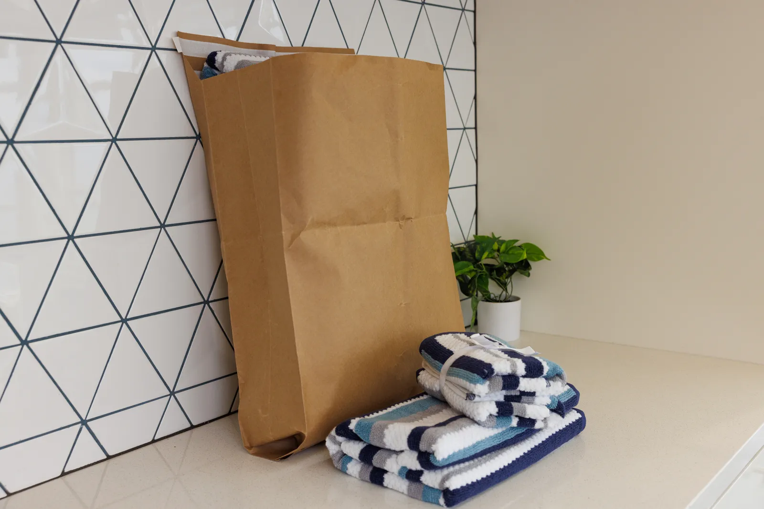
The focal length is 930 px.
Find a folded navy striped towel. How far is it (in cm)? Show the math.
Position in the image: (425, 434)
Edges: (333, 431), (532, 434)
Span in pixels = sqrt((532 - 333)^2 + (434 - 431)^2) = 199 px
Actual span: about 24.7 cm
Depth = focal length * actual span / span in pixels = 930 * 24.7 / 199 = 115.4 cm
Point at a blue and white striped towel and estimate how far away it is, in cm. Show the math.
Position in the image: (502, 403)
Edges: (419, 385), (572, 408)
Span in pixels = sqrt((572 - 419)^2 + (408 - 385)^2) = 155 px
Actual span: about 19.7 cm
Depth = focal length * actual span / span in pixels = 930 * 19.7 / 155 = 118.2 cm
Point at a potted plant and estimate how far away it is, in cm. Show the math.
Position in the image: (493, 281)
Edges: (491, 234), (498, 337)
Span in pixels = sqrt((498 - 491)^2 + (337 - 234)^2) = 103 px
Actual span: about 19.1 cm
Depth = focal length * actual span / span in pixels = 930 * 19.1 / 103 = 172.5 cm
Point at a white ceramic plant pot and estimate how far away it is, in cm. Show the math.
Position in the image: (500, 319)
Edges: (477, 314), (519, 324)
Span in pixels = sqrt((519 - 477)^2 + (324 - 314)^2) = 43 px
Actual span: about 8.0 cm
Depth = focal length * actual span / span in pixels = 930 * 8.0 / 43 = 173.0 cm
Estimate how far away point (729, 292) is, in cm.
151.2
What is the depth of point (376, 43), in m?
1.60
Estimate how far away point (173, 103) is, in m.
1.31
